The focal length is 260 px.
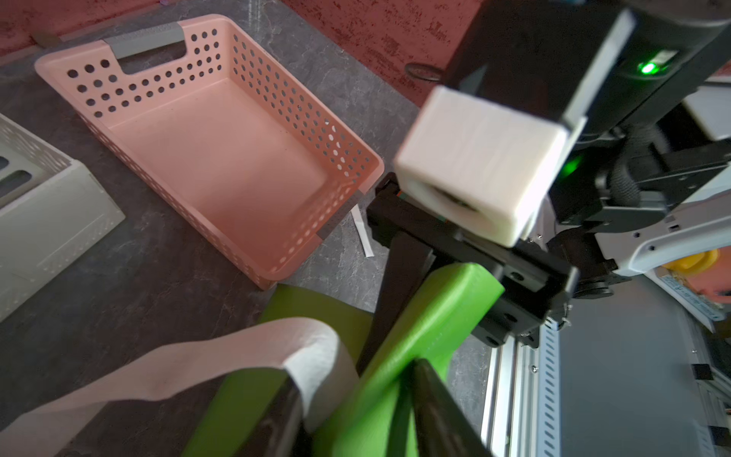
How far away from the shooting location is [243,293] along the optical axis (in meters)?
0.292

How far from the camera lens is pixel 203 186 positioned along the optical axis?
1.054 ft

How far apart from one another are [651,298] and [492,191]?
882 millimetres

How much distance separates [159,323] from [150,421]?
0.078 meters

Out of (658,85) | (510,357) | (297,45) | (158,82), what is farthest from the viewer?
(297,45)

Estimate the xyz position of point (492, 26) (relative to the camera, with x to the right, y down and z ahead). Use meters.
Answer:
(0.028, -0.041, 0.056)

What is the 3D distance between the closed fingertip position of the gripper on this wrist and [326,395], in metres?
0.023

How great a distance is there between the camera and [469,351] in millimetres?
370

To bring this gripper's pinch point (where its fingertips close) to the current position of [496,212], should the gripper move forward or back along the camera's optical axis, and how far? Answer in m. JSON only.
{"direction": "back", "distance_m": 0.044}

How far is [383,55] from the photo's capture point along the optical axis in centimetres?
60.1

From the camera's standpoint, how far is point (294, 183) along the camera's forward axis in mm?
371

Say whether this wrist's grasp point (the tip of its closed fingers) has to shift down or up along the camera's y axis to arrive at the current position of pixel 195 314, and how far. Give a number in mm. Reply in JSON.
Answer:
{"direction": "down", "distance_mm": 35}

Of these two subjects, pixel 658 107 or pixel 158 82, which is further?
pixel 158 82

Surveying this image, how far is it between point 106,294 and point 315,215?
0.226m

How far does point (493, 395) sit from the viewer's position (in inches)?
14.02

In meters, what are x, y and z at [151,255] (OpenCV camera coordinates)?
(-0.226, 0.029, 0.274)

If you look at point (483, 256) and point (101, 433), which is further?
point (101, 433)

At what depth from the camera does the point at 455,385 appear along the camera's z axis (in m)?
0.342

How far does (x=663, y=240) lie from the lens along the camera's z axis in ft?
0.932

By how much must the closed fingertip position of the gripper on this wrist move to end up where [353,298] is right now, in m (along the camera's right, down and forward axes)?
(-0.012, 0.038, 0.243)

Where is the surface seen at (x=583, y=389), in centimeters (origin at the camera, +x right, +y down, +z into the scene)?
(36.2, 24.9, 41.9)

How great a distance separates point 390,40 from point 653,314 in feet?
2.730

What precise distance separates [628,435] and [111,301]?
2.420 ft

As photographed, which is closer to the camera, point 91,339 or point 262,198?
point 91,339

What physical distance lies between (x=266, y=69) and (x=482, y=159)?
39.0 centimetres

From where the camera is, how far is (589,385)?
1.397ft

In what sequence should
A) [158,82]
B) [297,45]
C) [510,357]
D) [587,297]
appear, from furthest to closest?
[297,45] → [510,357] → [587,297] → [158,82]
